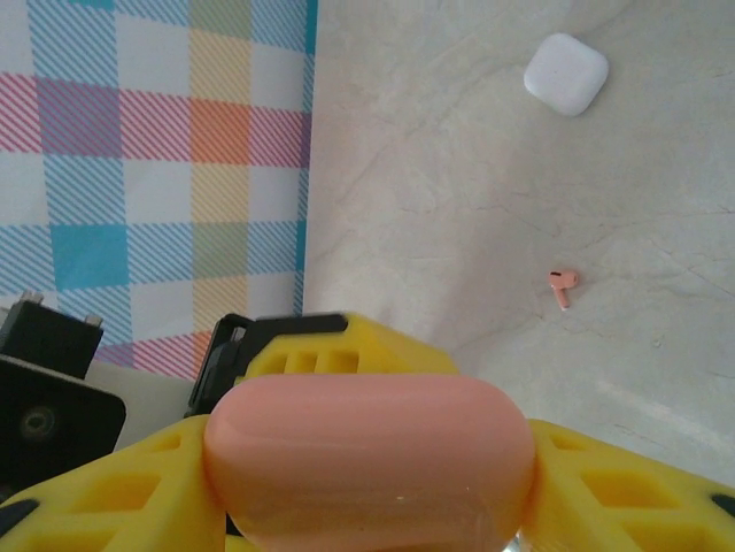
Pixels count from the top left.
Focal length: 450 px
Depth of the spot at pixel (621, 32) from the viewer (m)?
0.305
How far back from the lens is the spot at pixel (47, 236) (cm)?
56.6
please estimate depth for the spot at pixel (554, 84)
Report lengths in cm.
33.0
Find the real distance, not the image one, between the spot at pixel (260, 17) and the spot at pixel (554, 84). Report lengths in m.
0.487
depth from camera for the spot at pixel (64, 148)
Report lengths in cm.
55.4
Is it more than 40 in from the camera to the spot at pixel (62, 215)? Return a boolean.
false
